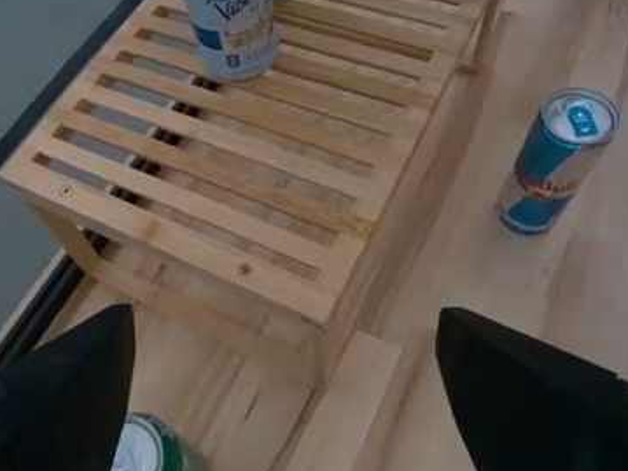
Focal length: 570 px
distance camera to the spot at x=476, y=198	0.55m.
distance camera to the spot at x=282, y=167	0.37m.
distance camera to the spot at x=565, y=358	0.09m.
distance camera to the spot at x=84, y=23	2.00m.
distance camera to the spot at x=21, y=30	2.00m.
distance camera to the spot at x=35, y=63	1.90m.
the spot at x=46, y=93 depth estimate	1.83m.
